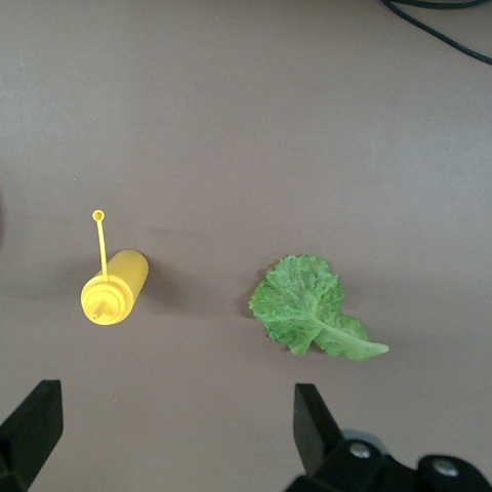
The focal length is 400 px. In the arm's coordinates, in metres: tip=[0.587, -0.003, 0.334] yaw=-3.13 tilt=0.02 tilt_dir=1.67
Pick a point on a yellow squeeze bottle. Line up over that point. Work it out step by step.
Yellow squeeze bottle: at (110, 294)
Going straight down, the gripper lands at: (195, 259)
Gap right in the image ~ -0.072 m
Gap up in the image ~ -0.005 m
Image right, in the arm's axes = (cos(yaw), sin(yaw)) = (cos(-3.13), sin(-3.13)) = (-1.000, -0.012)
Image up, in the arm's axes = (-sin(yaw), cos(yaw)) = (0.012, -1.000)
Move = gap right * image right + gap up * image up = -0.072 * (-1.000, -0.012) + (-0.005) * (0.012, -1.000) = (0.072, 0.006) m
Target = tip + move = (0.587, -0.003) + (0.072, 0.006) = (0.659, 0.003) m
Distance to move = sqrt(0.072**2 + 0.006**2) = 0.072 m
Already lined up (within 0.02 m)? 0.072 >= 0.02, so no
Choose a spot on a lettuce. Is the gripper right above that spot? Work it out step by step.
Lettuce: at (297, 301)
Going straight down, the gripper lands at: (195, 259)
Gap right in the image ~ 0.123 m
Gap up in the image ~ -0.050 m
Image right, in the arm's axes = (cos(yaw), sin(yaw)) = (cos(-3.13), sin(-3.13)) = (-1.000, -0.012)
Image up, in the arm's axes = (-sin(yaw), cos(yaw)) = (0.012, -1.000)
Move = gap right * image right + gap up * image up = 0.123 * (-1.000, -0.012) + (-0.050) * (0.012, -1.000) = (-0.124, 0.049) m
Target = tip + move = (0.587, -0.003) + (-0.124, 0.049) = (0.463, 0.046) m
Distance to move = sqrt((-0.124)**2 + 0.049**2) = 0.133 m
Lined up (within 0.02 m)? 0.133 >= 0.02, so no
